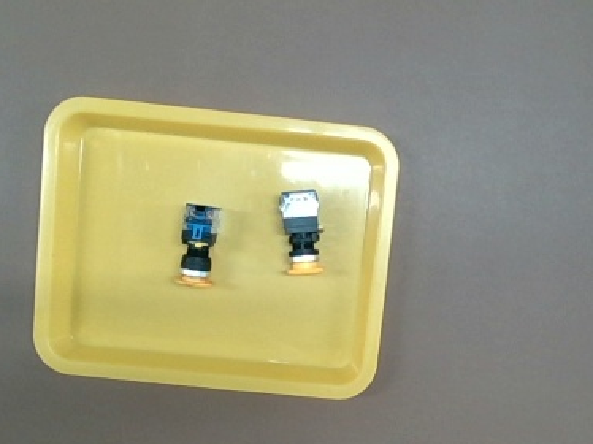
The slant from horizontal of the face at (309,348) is 1 degree.
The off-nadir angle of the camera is 3 degrees.
